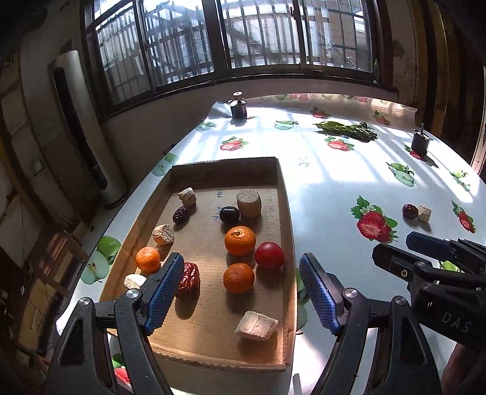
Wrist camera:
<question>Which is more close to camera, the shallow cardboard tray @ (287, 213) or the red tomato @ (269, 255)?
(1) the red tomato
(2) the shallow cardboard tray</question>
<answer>1</answer>
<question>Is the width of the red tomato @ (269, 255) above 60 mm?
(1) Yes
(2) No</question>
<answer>2</answer>
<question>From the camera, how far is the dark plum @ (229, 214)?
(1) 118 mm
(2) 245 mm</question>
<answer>2</answer>
